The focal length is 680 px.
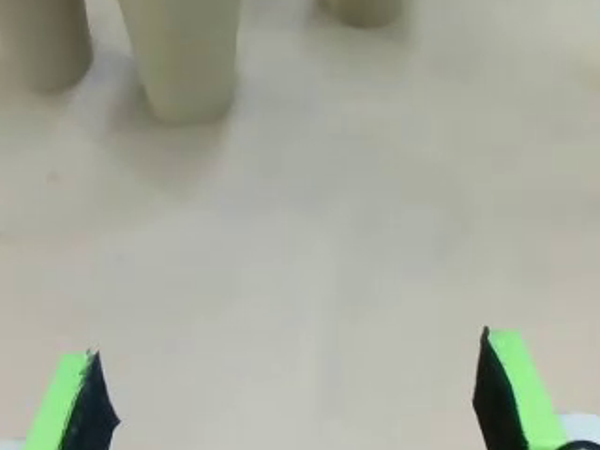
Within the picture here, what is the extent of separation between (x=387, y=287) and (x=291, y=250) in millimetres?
69

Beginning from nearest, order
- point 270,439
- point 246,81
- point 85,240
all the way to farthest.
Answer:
1. point 270,439
2. point 85,240
3. point 246,81

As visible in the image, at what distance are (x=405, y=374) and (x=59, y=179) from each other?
0.898 ft

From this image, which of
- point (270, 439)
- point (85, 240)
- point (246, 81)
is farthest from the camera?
point (246, 81)

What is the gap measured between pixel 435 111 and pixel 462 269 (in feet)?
0.43

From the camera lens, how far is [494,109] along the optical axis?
522mm

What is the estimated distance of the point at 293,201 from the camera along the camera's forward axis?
472 millimetres

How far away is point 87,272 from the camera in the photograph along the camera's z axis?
17.11 inches

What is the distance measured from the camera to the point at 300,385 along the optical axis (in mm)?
415

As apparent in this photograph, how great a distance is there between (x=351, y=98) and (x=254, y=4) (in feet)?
0.41

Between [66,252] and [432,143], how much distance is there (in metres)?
0.28

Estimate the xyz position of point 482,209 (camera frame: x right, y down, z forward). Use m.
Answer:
(0.133, -0.010, 0.481)

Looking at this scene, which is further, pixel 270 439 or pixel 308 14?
pixel 308 14

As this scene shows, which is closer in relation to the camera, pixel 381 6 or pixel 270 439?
pixel 270 439

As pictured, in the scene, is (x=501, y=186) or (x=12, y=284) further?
(x=501, y=186)

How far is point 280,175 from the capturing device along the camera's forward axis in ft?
1.58

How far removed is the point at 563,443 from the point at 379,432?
1.048ft

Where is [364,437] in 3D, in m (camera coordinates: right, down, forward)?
(0.041, 0.130, 0.403)

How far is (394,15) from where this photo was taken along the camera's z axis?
0.55m

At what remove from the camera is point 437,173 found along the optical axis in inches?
19.34

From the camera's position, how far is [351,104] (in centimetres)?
51.3

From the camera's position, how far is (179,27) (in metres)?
0.38

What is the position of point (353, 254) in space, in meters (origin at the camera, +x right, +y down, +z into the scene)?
(0.036, 0.020, 0.458)
